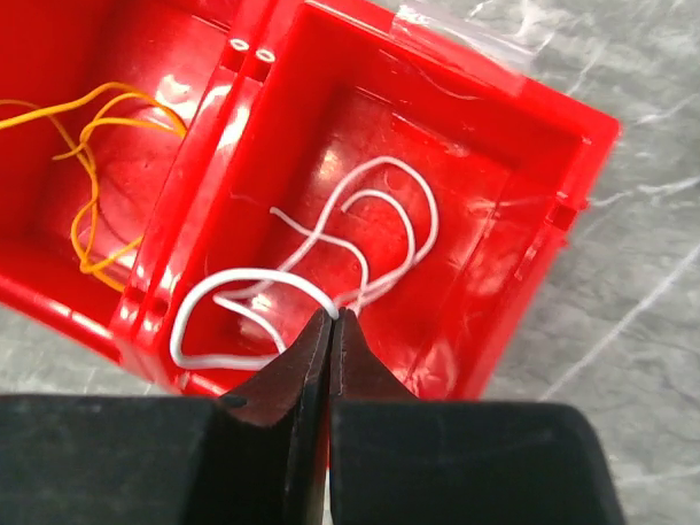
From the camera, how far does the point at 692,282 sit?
21.9 centimetres

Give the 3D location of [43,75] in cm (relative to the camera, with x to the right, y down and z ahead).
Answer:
(-14.3, -8.7, 20.8)

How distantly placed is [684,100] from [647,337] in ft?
0.378

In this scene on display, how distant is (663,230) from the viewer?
0.714 ft

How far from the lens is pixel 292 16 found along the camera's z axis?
0.146m

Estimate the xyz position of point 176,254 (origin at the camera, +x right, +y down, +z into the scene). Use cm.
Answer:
(-6.1, -0.3, 15.8)

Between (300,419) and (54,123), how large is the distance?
0.811 feet

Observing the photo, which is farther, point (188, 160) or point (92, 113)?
point (92, 113)

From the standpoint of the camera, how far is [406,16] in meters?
0.143

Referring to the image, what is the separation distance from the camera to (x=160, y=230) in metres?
0.157

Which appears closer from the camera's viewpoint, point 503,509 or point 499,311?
point 503,509

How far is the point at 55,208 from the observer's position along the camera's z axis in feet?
0.784

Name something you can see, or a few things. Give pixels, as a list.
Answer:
- white wire [401,211]
- yellow wire [93,183]

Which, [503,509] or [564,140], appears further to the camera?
[564,140]

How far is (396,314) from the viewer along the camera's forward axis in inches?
9.06

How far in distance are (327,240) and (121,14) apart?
0.504 feet

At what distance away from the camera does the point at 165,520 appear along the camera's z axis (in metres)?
0.029

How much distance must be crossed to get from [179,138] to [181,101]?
0.72 inches
